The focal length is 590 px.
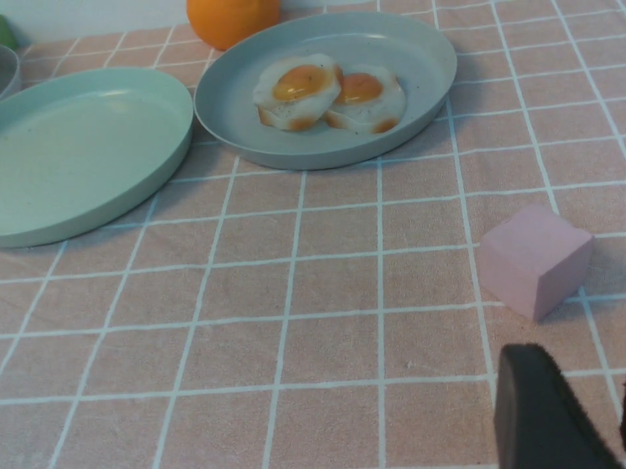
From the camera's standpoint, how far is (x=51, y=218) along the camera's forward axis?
15.29 inches

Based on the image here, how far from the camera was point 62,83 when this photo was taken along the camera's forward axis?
48.7 centimetres

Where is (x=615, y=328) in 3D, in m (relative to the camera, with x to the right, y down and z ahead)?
(0.134, 0.042, 0.256)

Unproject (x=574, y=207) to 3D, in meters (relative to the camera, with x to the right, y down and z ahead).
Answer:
(0.141, -0.015, 0.313)

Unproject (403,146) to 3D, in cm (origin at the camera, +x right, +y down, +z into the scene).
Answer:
(5.8, -5.7, 37.9)

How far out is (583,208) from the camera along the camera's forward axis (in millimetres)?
311

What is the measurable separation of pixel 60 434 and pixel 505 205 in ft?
0.82

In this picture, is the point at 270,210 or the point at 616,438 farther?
the point at 270,210

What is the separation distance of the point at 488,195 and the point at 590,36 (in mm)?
190

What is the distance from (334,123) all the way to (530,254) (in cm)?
19.0

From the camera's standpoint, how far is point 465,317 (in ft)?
0.91

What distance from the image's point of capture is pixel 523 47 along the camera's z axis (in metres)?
0.44

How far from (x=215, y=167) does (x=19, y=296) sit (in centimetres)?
13.9

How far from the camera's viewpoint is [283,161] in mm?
372

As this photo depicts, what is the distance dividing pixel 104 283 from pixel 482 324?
0.21 meters

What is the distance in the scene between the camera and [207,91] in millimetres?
442

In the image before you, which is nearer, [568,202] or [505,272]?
[505,272]

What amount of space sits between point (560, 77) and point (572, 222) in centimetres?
14.4

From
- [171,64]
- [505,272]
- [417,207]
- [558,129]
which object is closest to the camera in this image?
[505,272]

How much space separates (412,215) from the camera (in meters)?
0.33

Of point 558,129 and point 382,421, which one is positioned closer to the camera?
point 382,421

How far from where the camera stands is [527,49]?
0.43 m

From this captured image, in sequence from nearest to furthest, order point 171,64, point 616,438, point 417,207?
1. point 616,438
2. point 417,207
3. point 171,64
